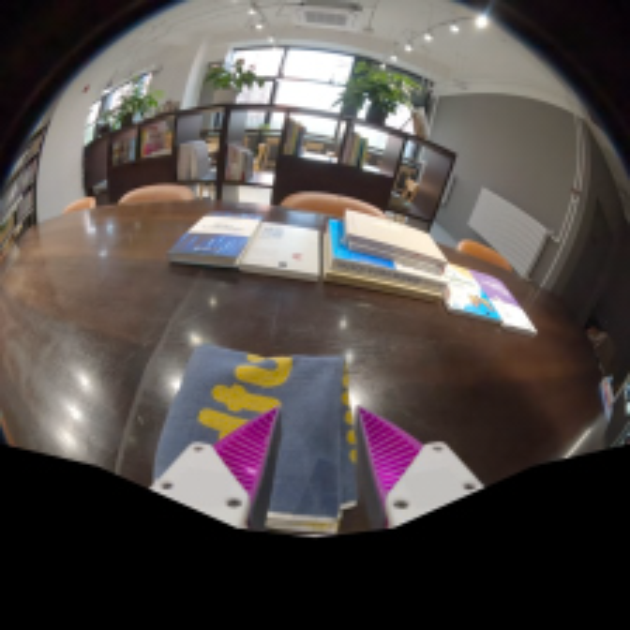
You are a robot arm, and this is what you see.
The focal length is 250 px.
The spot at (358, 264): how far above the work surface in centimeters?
It's 4.5 centimetres up.
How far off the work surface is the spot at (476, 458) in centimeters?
It's 0.0 centimetres up.
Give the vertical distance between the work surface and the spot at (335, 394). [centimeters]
Its height is 4.9 centimetres.
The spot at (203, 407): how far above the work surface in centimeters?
It's 3.9 centimetres up.
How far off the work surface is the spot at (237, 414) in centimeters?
Its height is 4.0 centimetres.
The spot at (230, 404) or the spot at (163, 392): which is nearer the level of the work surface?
It's the spot at (163, 392).
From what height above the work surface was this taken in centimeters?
It's 25.6 centimetres up.
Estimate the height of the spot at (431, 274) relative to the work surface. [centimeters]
Its height is 5.3 centimetres.
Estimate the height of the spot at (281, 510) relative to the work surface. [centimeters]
Its height is 3.5 centimetres.
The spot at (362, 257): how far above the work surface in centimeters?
It's 5.2 centimetres up.
